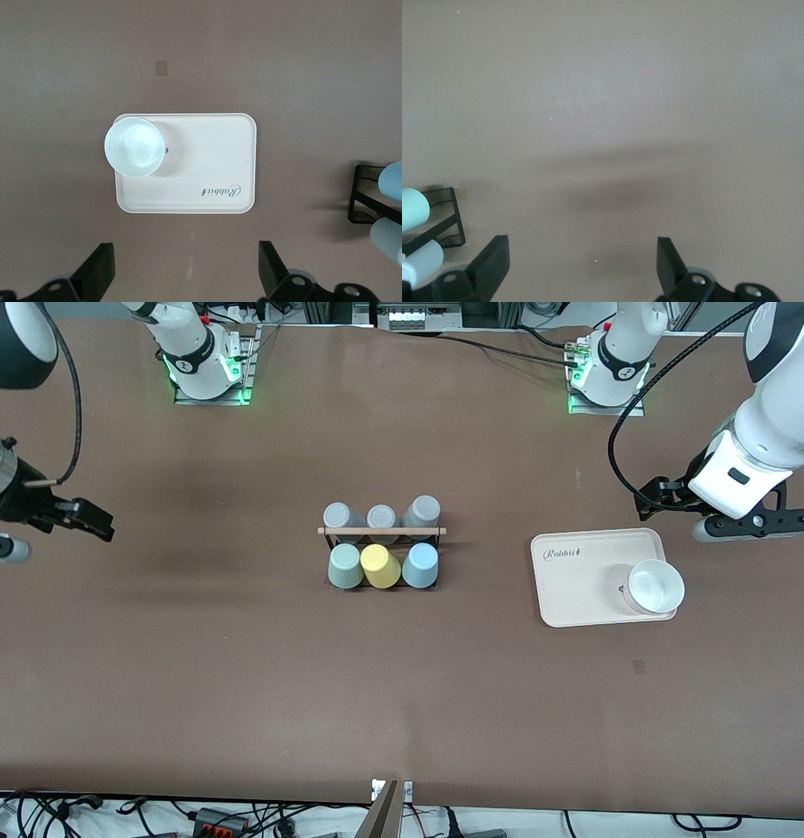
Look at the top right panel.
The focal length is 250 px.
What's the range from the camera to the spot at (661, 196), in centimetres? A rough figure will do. Roughly 54 centimeters.
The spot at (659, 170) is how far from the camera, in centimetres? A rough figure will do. Roughly 53 centimeters.
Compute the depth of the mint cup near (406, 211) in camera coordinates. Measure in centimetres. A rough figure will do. Roughly 42 centimeters.
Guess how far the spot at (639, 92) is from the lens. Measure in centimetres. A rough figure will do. Roughly 51 centimeters.
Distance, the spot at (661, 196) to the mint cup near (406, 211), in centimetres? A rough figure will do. Roughly 47 centimeters.
